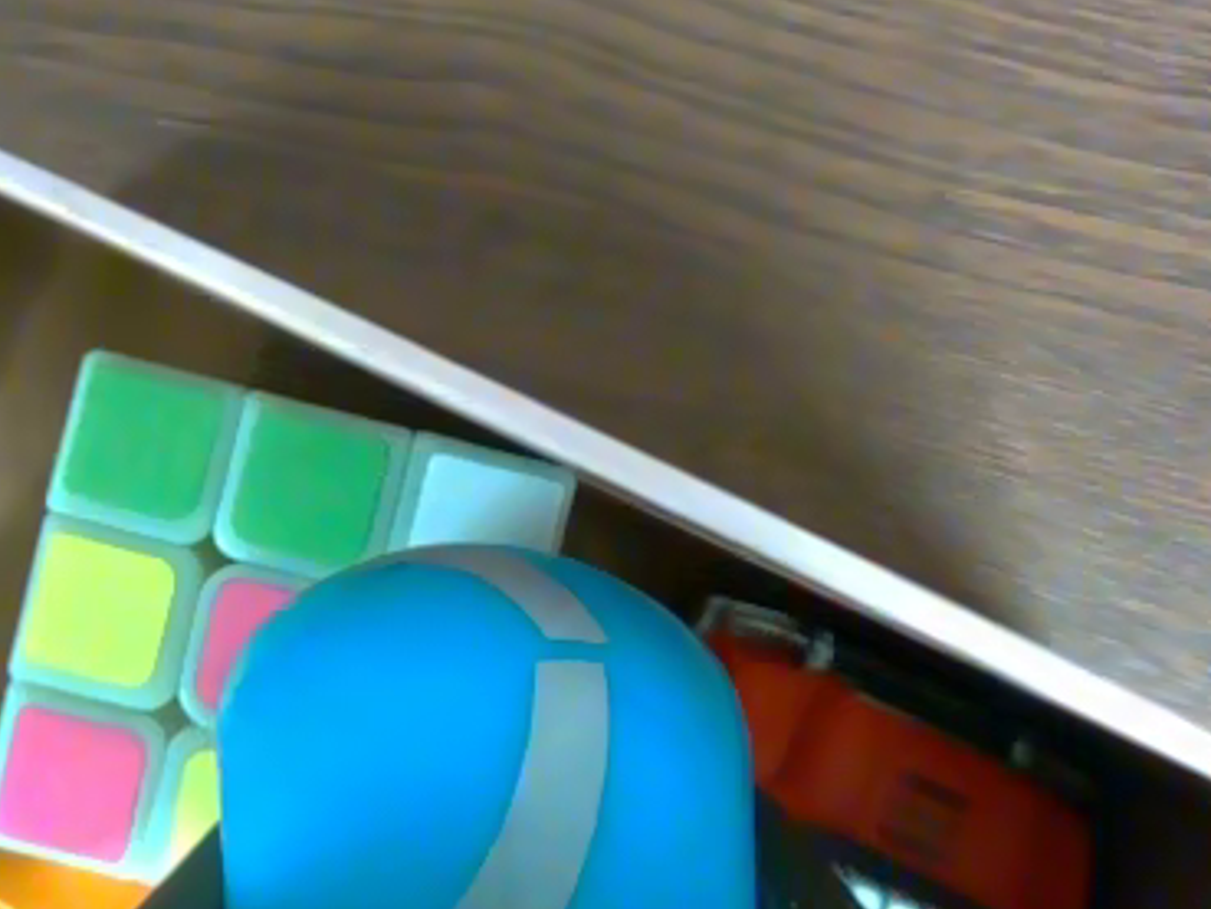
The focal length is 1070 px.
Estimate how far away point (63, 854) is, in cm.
12.3
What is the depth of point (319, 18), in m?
0.18
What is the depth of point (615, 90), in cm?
17.7
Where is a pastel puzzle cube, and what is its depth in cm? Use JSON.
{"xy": [113, 582], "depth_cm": 12.3}
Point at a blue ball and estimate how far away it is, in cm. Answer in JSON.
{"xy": [484, 746], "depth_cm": 7.5}
